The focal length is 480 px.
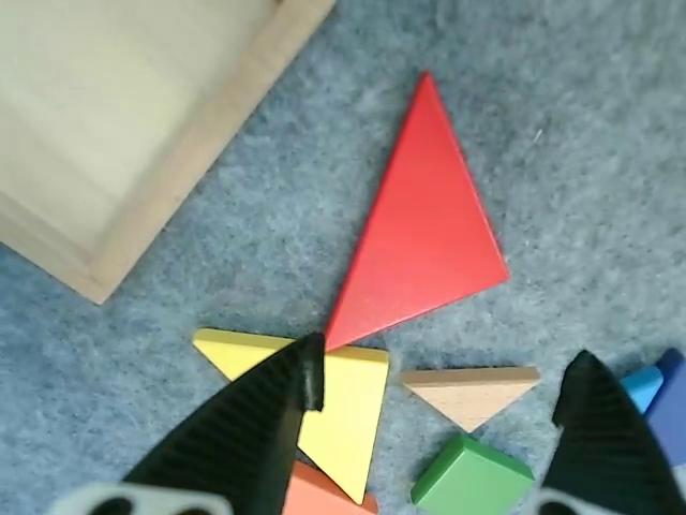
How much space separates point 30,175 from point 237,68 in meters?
0.076

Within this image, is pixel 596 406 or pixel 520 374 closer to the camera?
pixel 596 406

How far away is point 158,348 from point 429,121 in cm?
12.4

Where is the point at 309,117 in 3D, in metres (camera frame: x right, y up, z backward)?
(-0.014, 0.042, -0.145)

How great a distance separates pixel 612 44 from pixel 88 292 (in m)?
0.176

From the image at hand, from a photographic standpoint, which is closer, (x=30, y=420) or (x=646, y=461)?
(x=646, y=461)

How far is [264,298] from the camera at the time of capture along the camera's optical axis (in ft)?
0.552

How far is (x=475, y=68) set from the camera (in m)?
0.140

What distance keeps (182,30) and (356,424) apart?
141 millimetres

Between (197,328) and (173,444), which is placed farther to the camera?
(197,328)

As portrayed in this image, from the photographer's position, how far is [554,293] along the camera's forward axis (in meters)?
0.167

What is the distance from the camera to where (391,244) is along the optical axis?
151mm

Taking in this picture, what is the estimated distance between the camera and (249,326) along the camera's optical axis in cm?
17.3

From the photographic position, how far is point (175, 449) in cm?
8.2

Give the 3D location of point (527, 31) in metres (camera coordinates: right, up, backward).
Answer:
(0.048, 0.063, -0.136)

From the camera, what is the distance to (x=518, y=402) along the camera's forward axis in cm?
18.5

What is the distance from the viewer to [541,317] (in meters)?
0.170

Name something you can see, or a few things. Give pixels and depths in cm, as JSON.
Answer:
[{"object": "red triangle", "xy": [423, 230], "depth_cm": 15.0}, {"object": "small wooden triangle", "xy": [472, 390], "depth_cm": 17.1}, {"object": "yellow triangle", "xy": [338, 402], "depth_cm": 17.5}, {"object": "green square", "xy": [468, 476], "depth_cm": 18.8}]
